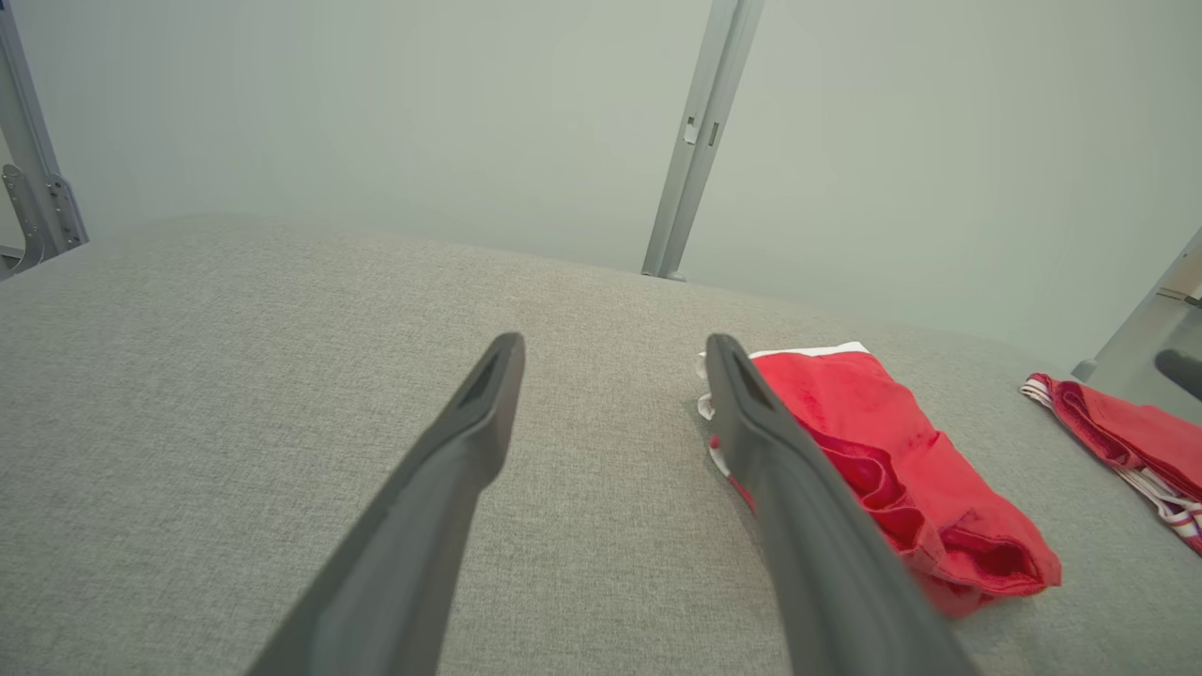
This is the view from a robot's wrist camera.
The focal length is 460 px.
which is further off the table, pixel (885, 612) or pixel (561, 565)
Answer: pixel (885, 612)
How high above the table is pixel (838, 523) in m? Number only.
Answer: 0.155
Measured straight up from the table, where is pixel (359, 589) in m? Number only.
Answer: 0.148
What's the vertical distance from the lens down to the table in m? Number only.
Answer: 0.206
